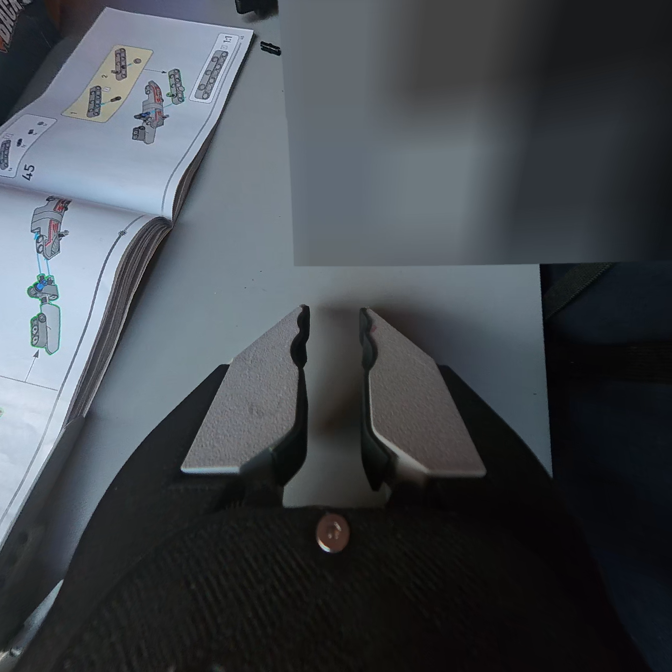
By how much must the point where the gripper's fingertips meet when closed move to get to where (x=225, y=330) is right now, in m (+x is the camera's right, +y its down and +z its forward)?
(-0.062, 0.012, 0.007)

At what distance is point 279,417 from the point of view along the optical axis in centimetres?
7.6

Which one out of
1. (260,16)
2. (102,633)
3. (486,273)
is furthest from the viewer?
(260,16)

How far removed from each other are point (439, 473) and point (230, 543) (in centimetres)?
4.4

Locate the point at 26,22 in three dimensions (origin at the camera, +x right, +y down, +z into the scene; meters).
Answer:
(-0.218, -0.221, 0.199)

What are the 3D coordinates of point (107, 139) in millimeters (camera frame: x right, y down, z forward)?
(-153, -131, 188)

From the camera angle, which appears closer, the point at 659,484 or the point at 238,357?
the point at 238,357

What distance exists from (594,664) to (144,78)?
34.7 centimetres

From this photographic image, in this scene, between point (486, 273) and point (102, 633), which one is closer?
point (102, 633)

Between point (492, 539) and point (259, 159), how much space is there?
233 millimetres

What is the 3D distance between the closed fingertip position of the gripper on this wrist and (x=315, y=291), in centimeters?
2.4

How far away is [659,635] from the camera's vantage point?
116mm

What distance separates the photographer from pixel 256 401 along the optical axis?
81mm

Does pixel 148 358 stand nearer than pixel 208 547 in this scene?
No

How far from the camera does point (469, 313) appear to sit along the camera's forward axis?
17.0 cm

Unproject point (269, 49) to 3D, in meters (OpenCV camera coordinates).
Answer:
(-0.054, -0.232, 0.228)

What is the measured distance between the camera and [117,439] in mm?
139

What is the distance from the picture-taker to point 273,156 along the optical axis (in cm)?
19.9

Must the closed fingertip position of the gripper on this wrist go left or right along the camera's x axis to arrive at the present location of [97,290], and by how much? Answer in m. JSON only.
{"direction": "left", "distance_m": 0.119}

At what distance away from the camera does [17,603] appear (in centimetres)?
11.7

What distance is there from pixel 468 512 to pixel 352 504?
0.307 ft

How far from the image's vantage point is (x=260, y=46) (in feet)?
0.75

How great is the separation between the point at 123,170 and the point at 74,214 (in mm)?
48

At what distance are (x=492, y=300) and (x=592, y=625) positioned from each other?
0.16 metres

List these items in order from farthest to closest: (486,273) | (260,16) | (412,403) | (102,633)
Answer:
(260,16), (486,273), (412,403), (102,633)

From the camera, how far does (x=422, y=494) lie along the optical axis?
64 mm

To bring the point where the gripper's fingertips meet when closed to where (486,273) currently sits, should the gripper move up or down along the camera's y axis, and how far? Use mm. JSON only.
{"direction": "up", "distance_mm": 25}
